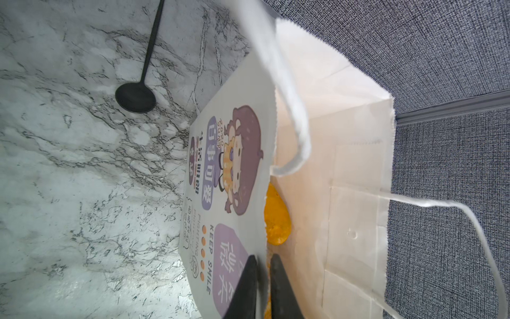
Q: In your own frame, how far and which ways do you need to move to touch the black spoon? In mm, please.
A: Left 184 millimeters; up 50 millimeters; forward 218 millimeters
